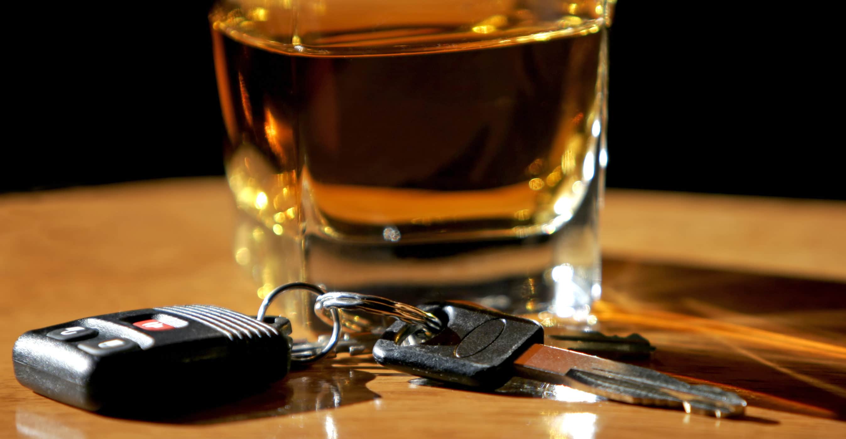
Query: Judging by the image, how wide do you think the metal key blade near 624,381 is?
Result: 0.7 cm.
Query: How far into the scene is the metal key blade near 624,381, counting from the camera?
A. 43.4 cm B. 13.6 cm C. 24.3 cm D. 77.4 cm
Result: C
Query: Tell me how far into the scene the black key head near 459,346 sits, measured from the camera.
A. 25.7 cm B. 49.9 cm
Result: A
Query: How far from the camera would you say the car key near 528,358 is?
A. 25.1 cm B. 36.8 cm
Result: A
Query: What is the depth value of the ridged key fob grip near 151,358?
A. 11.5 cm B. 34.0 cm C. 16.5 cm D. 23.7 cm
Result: D
